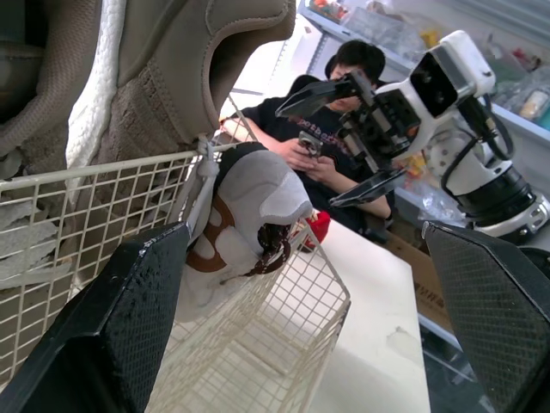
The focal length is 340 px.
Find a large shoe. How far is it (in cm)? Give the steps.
Location: (260, 197)
Edges: (205, 228), (288, 256)
Size in the image = sqrt((288 - 205)^2 + (256 - 228)^2) = 88 px
Actual size ≈ 5.7 cm
Distance = focal length * actual size / size in the image = 340 * 5.7 / 88 = 22.0 cm
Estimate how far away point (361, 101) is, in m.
0.277
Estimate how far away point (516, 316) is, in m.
0.063
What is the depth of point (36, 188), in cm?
11.5
